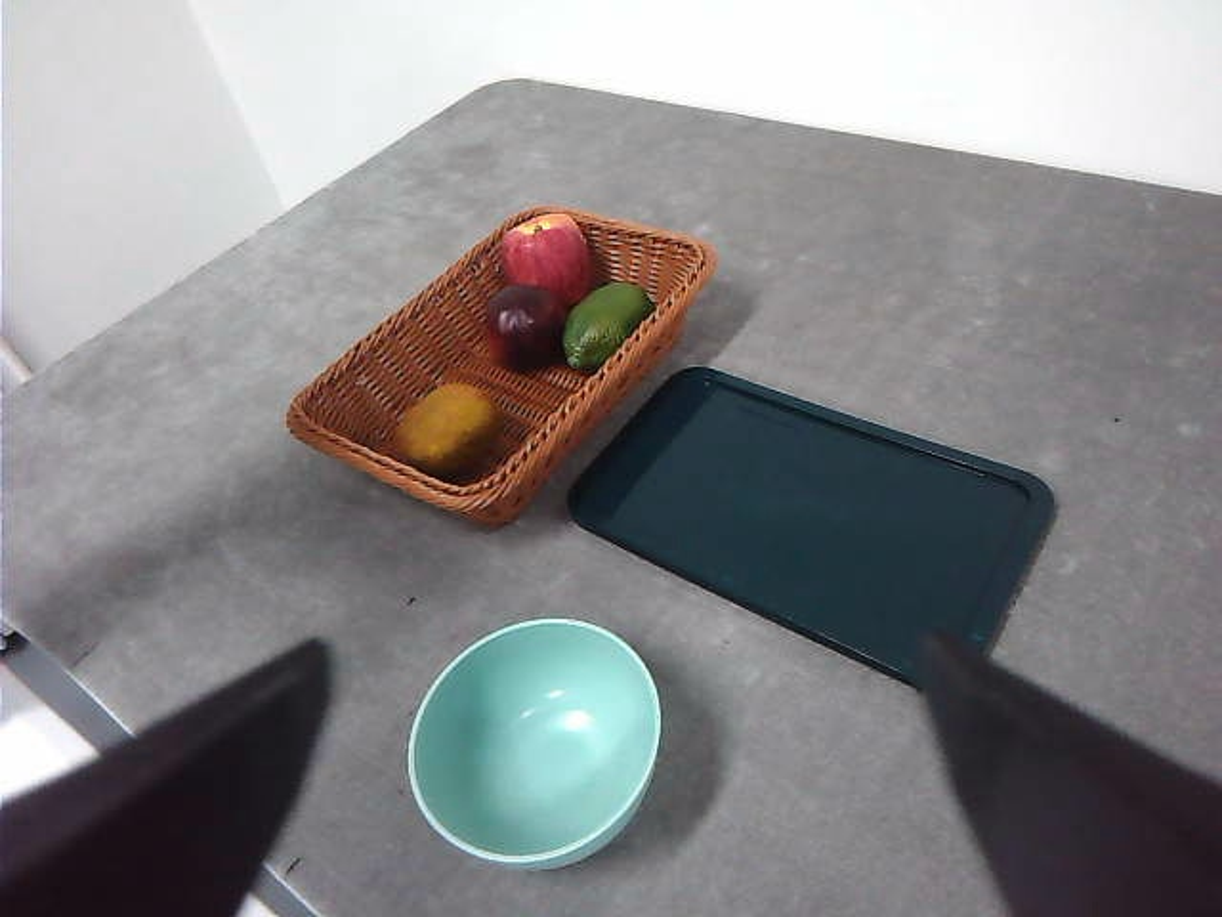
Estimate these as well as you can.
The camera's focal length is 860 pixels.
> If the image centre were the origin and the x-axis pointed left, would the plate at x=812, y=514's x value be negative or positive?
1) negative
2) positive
1)
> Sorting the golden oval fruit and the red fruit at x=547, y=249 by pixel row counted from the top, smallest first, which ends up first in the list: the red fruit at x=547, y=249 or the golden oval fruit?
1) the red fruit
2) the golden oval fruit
1)
